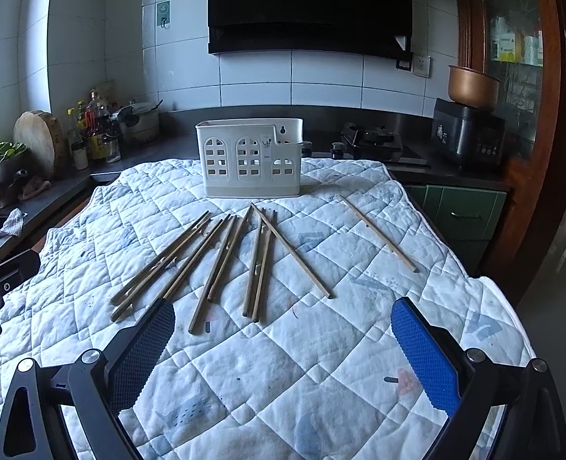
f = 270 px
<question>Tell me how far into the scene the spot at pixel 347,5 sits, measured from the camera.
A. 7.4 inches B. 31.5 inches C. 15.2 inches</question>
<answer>B.</answer>
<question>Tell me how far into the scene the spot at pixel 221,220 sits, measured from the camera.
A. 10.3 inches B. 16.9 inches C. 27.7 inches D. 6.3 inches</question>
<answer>B.</answer>
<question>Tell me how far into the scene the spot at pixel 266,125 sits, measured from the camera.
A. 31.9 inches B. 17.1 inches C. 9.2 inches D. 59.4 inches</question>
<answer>B.</answer>
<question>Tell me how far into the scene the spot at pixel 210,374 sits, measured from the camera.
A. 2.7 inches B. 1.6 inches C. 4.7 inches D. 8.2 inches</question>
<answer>D.</answer>
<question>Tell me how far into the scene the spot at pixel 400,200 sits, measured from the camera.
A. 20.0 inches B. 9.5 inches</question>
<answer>A.</answer>
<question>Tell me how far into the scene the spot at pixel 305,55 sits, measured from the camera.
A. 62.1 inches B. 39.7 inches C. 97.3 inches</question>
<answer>B.</answer>
